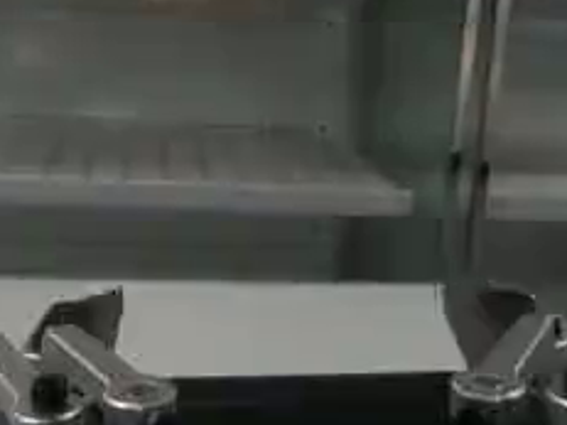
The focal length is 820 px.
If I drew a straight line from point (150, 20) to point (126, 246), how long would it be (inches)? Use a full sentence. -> Point (150, 20) and point (126, 246) are 17.1 inches apart.
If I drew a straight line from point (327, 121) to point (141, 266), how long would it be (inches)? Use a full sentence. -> Point (327, 121) and point (141, 266) are 18.1 inches apart.
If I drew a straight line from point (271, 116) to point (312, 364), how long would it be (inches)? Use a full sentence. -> Point (271, 116) and point (312, 364) are 42.7 inches apart.
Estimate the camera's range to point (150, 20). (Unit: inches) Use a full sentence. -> Point (150, 20) appears at a camera distance of 58.9 inches.
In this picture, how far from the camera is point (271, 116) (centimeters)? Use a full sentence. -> Point (271, 116) is at a depth of 157.7 centimeters.
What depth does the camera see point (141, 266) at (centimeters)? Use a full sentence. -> From the lens, point (141, 266) is about 159.4 centimeters away.
